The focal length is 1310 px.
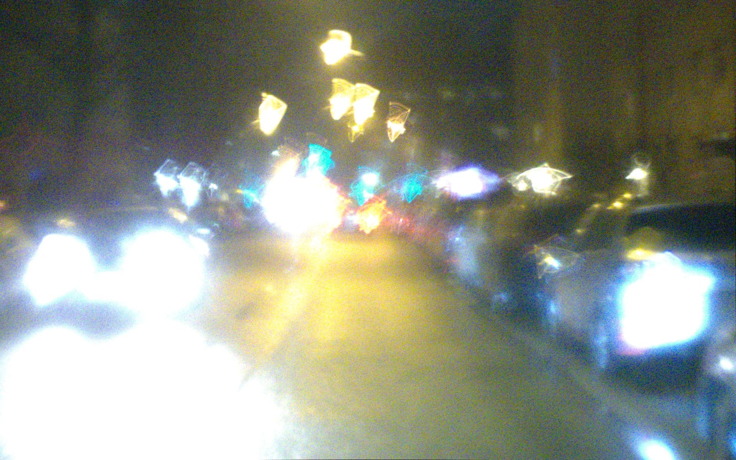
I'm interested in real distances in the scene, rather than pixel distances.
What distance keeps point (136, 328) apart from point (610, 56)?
164 feet

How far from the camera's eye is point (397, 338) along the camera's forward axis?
1525cm

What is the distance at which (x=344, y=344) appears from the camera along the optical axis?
14.5 m

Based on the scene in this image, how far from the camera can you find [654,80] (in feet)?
182

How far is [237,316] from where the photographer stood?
58.7ft

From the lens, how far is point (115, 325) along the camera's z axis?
56.5ft

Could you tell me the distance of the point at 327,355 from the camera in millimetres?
13386

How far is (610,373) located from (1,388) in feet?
16.7

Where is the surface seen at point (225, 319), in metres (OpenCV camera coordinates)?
(-1.85, 1.24, 17.38)

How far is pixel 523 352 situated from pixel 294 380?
139 inches

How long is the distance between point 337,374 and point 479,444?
356 centimetres

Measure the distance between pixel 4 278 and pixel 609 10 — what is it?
50171mm

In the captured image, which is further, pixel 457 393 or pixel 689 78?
pixel 689 78

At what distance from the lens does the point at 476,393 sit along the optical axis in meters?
11.0

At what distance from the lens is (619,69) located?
210 feet

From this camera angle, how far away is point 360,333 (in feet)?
52.5

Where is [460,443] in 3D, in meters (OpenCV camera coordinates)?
(0.62, 1.41, 8.55)

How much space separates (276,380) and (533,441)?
3.61 m

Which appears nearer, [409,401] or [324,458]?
[324,458]

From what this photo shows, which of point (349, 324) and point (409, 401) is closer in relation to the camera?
point (409, 401)

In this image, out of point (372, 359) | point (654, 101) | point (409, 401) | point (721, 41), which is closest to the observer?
point (409, 401)

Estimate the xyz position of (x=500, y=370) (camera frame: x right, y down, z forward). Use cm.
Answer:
(127, 136, 1237)

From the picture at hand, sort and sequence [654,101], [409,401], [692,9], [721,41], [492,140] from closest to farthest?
[409,401] < [721,41] < [692,9] < [654,101] < [492,140]
